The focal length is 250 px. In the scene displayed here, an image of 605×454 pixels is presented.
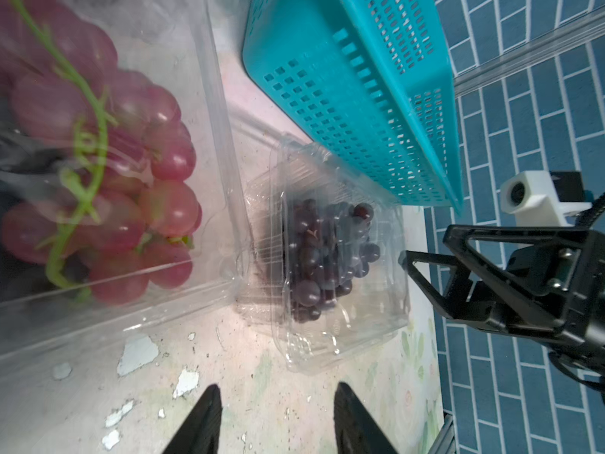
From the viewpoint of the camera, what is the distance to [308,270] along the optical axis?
168mm

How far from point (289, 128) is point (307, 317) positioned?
17.7cm

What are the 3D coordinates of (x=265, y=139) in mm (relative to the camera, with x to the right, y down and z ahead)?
(-35, -72, 230)

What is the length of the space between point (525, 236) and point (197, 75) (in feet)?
0.855

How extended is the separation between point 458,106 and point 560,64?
173mm

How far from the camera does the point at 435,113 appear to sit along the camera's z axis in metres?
0.434

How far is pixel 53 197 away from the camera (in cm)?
6.8

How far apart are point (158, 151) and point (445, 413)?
77.4 centimetres

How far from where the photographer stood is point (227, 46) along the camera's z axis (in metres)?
0.209

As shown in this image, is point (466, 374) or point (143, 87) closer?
point (143, 87)

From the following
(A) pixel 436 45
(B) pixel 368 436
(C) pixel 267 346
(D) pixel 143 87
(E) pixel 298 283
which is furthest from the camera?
(A) pixel 436 45

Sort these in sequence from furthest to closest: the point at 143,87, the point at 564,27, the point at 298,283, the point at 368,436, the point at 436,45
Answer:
the point at 564,27, the point at 436,45, the point at 298,283, the point at 143,87, the point at 368,436

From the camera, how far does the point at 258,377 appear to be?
187 millimetres

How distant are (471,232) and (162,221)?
0.211 meters

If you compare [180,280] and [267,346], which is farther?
[267,346]

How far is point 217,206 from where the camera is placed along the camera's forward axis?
180 mm

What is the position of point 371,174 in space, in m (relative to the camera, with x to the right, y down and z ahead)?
(0.084, -0.059, 0.333)

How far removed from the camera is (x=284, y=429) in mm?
199

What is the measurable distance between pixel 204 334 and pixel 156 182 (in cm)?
10.5

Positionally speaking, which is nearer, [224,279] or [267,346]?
[224,279]

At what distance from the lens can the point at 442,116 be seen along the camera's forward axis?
1.398 feet

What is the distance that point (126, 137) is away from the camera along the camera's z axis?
8.5 centimetres

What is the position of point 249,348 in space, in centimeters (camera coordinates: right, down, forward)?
(-4.1, 8.6, 18.4)
